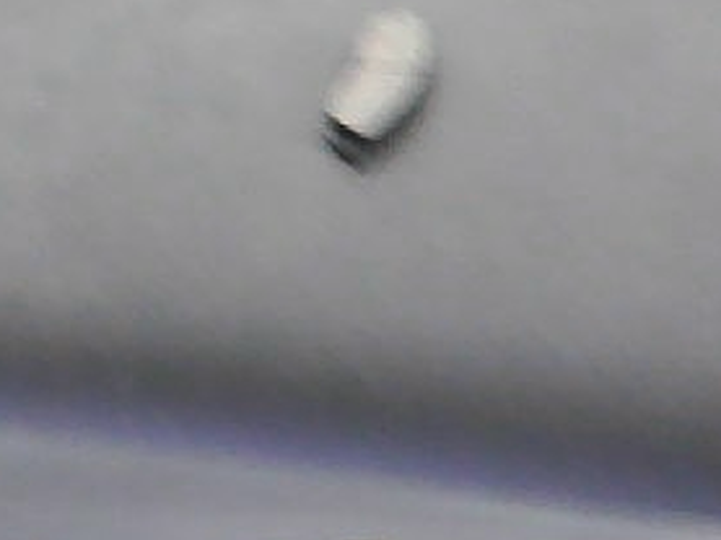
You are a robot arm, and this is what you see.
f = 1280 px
- Camera-to-spot at pixel (x=45, y=133) range?
A) 105.8 inches
B) 22.8 inches
C) 10.6 inches
D) 49.1 inches
- B
- I want to know how far the spot at pixel (x=252, y=1) is from the camera.
A) 46.9 inches
B) 25.9 inches
C) 14.3 inches
- B
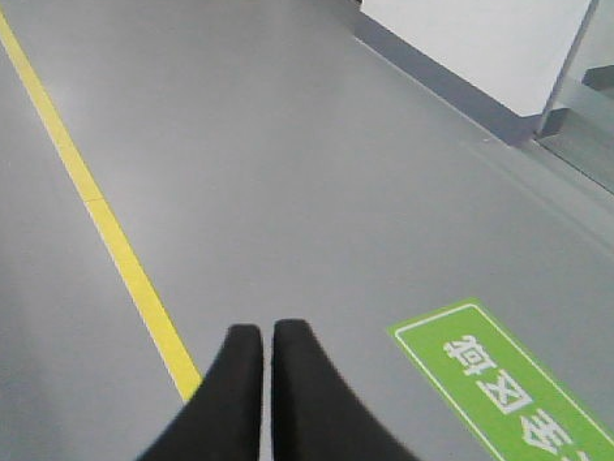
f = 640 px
- Camera-to-spot at pixel (x=147, y=272) range?
A) 58.9 inches
B) 27.2 inches
- A
- I want to know how far the spot at pixel (x=228, y=206) is from the camera.
A) 68.6 inches
B) 709.4 inches
C) 325.6 inches
D) 149.5 inches
- A
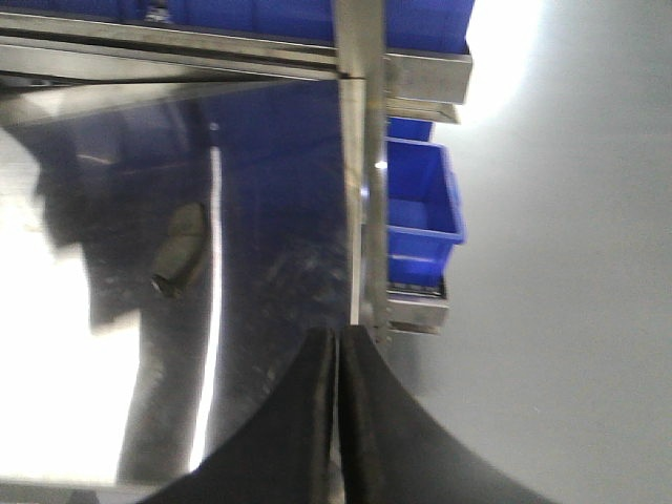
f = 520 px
- Camera-to-spot at pixel (x=176, y=433) range?
A) 22.6 inches
B) 13.8 inches
C) 8.4 inches
- B
- I want to know how far the spot at pixel (x=582, y=405) is from the camera.
A) 9.0 inches
B) 15.6 inches
C) 47.2 inches
D) 27.2 inches
- C
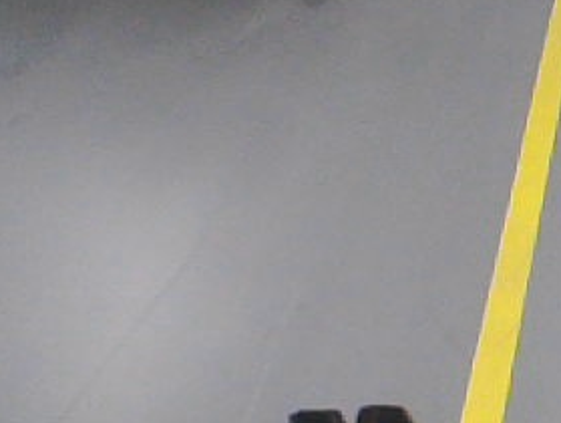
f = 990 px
- Camera-to-spot at pixel (x=29, y=212) range?
A) 68.1 inches
B) 37.7 inches
- A
- I want to know how far the spot at pixel (x=216, y=198) is from the camera.
A) 67.3 inches
B) 26.7 inches
C) 42.4 inches
- A
